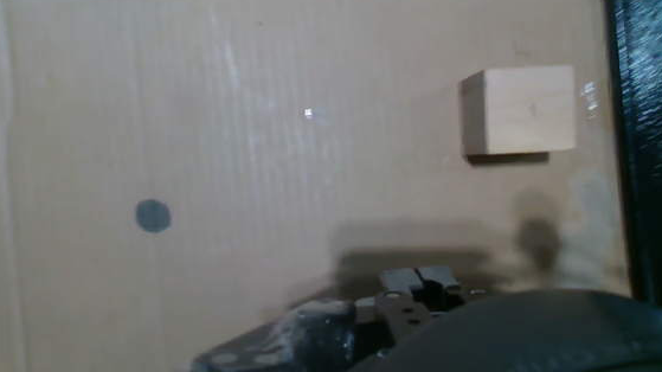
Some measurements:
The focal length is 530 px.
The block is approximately 62 mm in width.
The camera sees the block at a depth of 302 mm.
